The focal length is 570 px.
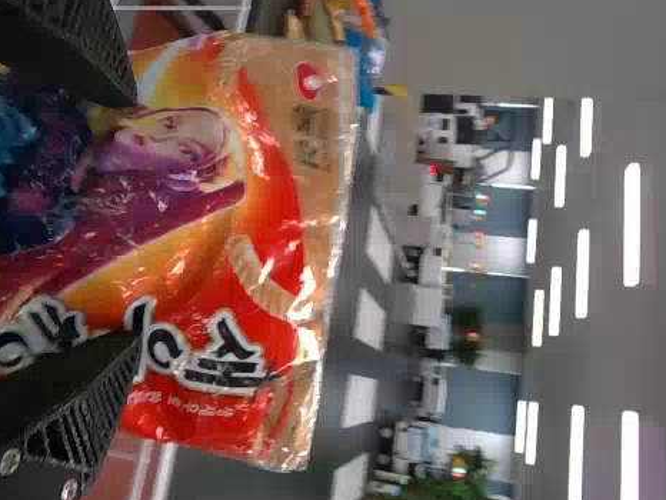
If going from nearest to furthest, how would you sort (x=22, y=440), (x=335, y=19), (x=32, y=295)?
(x=22, y=440), (x=32, y=295), (x=335, y=19)

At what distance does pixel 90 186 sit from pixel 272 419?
3.36 inches

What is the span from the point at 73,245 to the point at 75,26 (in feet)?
0.181

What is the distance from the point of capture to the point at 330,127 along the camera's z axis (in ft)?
0.569

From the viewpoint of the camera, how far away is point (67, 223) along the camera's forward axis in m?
0.149

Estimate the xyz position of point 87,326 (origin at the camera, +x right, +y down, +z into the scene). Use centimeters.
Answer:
(-6.8, 2.1, 15.9)

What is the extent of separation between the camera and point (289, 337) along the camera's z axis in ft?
0.560

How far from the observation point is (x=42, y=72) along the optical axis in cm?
14.0

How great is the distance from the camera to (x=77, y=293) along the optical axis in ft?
0.498

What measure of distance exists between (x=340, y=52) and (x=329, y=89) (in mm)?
14

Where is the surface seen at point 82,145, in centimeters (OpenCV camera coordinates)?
(-6.9, -2.9, 15.4)

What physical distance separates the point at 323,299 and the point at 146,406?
61mm

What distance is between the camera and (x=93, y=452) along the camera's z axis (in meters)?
0.135

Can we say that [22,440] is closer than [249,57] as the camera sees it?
Yes

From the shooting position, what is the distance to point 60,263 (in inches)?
5.82

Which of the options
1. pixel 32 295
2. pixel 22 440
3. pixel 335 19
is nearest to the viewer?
pixel 22 440

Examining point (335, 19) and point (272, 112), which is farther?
point (335, 19)

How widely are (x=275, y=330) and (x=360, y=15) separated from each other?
117.1cm

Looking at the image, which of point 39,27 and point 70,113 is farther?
point 70,113

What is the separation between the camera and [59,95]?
0.152m

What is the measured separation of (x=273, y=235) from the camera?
16.9cm

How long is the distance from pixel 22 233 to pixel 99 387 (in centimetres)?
4.5

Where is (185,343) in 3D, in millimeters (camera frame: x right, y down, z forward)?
(-43, 27, 166)
